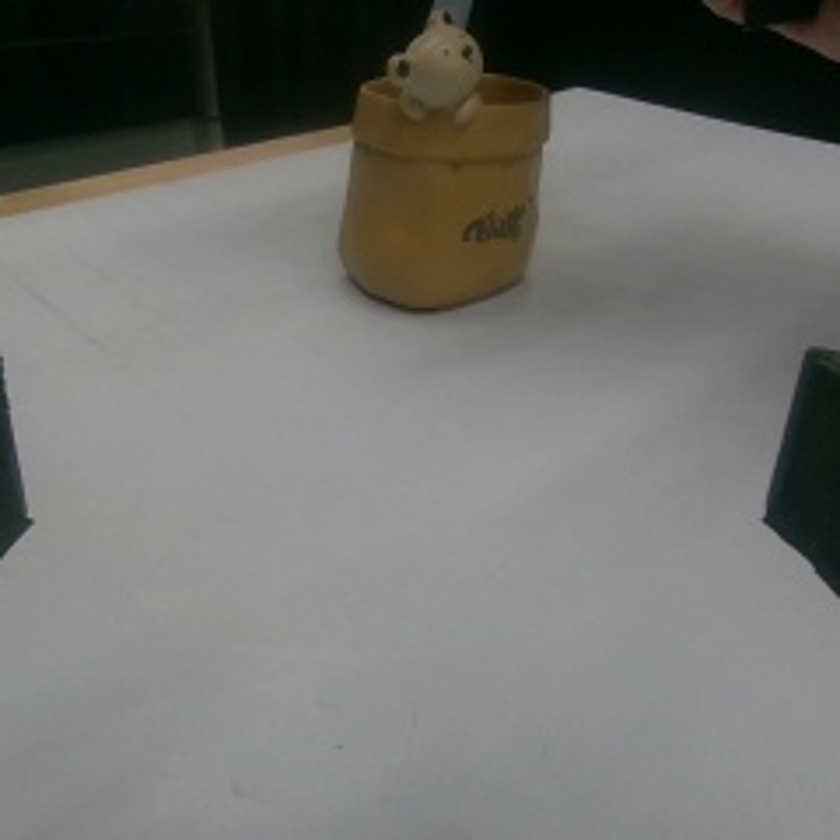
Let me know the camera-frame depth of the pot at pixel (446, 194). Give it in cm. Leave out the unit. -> 27.7
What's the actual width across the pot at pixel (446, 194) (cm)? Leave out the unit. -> 7.6
